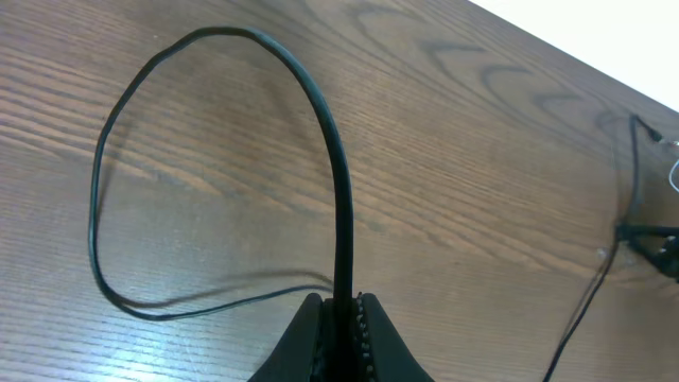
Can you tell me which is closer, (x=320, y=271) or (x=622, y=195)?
(x=320, y=271)

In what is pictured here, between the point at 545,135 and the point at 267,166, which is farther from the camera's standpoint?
the point at 545,135

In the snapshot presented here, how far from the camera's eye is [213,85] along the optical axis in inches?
13.64

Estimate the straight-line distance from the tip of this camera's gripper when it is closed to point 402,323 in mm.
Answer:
327

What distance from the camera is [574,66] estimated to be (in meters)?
0.556

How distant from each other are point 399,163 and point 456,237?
0.119m

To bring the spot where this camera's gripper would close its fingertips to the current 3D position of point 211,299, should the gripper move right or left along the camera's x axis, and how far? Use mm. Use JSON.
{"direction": "left", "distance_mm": 122}

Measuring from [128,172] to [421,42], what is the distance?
0.372 meters

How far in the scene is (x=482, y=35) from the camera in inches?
19.25

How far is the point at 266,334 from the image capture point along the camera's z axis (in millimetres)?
338

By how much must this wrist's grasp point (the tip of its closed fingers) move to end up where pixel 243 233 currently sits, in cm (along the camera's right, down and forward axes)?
(-9.6, 0.8, 24.5)

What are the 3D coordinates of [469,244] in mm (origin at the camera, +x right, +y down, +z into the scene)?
(162, 68, 438)

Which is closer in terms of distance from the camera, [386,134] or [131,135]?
[131,135]

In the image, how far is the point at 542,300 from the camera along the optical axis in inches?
18.62

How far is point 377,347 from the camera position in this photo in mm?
66

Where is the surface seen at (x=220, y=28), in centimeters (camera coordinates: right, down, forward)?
(-12.6, -16.9, 35.5)

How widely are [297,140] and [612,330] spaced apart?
549 mm

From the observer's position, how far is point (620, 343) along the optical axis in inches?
20.46

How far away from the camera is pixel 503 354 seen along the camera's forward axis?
1.439ft

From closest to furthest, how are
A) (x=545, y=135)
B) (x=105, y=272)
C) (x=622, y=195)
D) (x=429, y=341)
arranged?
(x=105, y=272), (x=429, y=341), (x=545, y=135), (x=622, y=195)

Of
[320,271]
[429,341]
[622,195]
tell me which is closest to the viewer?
[320,271]

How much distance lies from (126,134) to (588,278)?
62.7 centimetres

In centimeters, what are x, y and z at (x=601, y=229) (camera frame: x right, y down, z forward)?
(40.5, 6.0, 53.3)

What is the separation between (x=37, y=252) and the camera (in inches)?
11.04

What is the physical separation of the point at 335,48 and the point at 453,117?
0.579 ft

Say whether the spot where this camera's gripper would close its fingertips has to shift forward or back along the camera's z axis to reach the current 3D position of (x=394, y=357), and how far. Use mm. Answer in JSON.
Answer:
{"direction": "back", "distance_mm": 33}

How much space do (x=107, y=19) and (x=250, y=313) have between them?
0.309 metres
